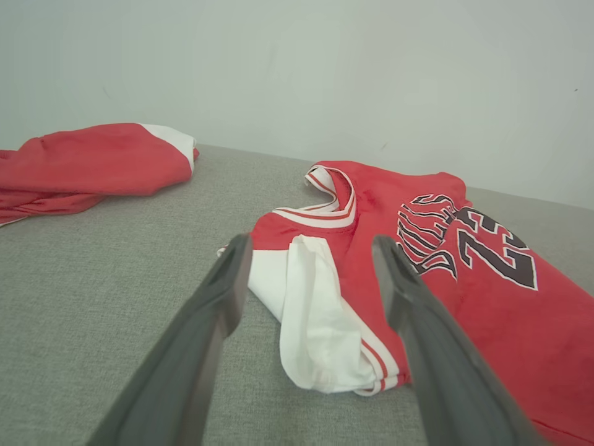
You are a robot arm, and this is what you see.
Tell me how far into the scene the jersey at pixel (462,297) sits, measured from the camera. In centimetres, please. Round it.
25 centimetres
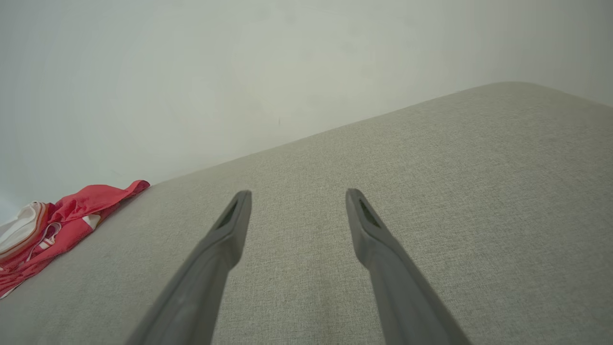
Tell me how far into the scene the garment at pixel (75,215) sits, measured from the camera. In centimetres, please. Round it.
42 centimetres
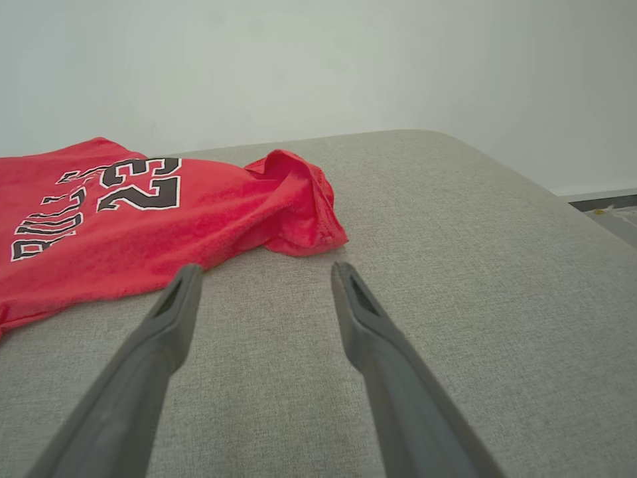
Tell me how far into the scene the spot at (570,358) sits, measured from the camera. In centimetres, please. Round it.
21 centimetres
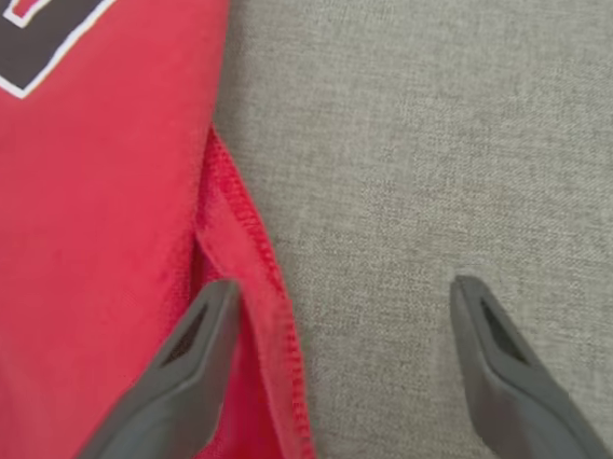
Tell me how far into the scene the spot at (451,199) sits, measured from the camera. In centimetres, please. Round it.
14 centimetres
